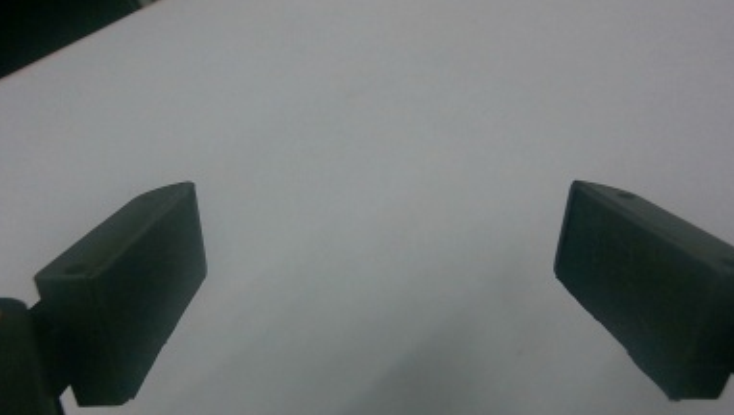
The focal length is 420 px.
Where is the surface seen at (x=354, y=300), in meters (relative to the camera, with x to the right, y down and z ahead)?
(-0.005, 0.033, 0.148)

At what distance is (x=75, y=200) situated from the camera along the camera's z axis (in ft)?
0.69

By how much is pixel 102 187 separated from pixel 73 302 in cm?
18.1

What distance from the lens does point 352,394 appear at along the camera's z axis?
12.7 centimetres

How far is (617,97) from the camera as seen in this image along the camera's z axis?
0.19 meters

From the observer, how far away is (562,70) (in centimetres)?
21.0

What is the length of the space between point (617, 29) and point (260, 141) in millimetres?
196

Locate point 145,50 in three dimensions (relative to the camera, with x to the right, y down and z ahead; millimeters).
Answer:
(-169, -119, 312)

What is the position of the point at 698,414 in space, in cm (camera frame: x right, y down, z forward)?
(8.6, 5.4, 11.0)

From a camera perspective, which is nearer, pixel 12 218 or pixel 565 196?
pixel 565 196

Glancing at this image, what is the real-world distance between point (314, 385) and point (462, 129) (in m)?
0.13

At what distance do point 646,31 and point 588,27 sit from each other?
1.05 inches

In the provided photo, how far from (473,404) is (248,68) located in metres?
0.23

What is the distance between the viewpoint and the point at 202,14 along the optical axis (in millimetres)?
335

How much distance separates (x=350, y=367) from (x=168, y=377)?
65 mm

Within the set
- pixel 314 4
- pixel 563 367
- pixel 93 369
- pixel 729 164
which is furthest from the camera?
pixel 314 4

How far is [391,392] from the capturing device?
4.95 inches

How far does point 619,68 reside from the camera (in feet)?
0.67

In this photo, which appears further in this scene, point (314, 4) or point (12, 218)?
point (314, 4)

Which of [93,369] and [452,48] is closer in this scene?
[93,369]

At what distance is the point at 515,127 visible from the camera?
189mm

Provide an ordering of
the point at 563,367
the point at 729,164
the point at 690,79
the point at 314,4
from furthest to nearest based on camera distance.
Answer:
the point at 314,4, the point at 690,79, the point at 729,164, the point at 563,367

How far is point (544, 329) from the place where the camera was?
13.0cm
